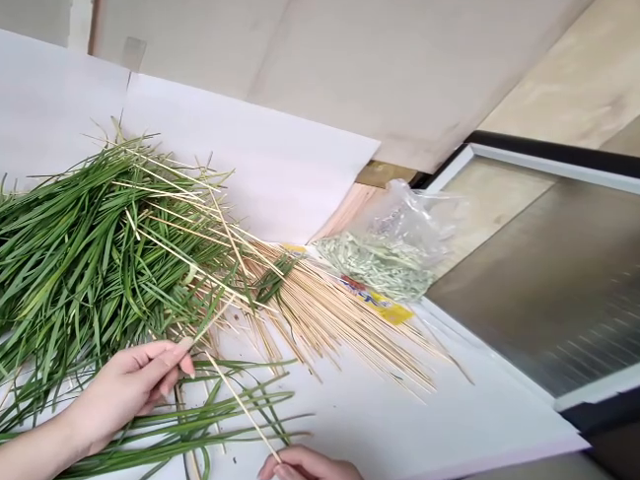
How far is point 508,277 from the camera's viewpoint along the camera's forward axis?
2.926ft

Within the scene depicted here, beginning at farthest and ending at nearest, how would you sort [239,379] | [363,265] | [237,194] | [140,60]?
1. [363,265]
2. [237,194]
3. [140,60]
4. [239,379]

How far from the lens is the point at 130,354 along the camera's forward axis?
0.805 feet

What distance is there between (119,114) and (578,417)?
0.946 m

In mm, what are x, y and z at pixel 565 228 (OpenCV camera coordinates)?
(430, -30, 789)

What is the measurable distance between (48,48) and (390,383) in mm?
804

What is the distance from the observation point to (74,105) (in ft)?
1.261

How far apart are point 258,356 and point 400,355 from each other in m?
0.257

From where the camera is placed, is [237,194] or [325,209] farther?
[325,209]

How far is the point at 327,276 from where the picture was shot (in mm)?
717

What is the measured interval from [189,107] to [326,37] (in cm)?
26.5

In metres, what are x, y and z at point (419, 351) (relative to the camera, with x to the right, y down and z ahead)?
(0.151, 0.248, 0.618)

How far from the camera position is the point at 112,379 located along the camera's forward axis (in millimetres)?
212

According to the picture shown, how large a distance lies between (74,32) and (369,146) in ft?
1.931

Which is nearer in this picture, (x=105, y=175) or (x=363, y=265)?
(x=105, y=175)

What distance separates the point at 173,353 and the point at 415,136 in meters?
0.758

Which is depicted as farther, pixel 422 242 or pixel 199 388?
pixel 422 242

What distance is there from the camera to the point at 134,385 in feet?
0.713

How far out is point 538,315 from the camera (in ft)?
3.255

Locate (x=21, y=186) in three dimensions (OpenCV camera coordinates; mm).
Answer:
(-456, -114, 370)

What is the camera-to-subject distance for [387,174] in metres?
0.912

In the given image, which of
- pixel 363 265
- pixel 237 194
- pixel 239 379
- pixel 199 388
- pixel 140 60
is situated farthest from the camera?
pixel 363 265

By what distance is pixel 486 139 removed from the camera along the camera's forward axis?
0.777 meters
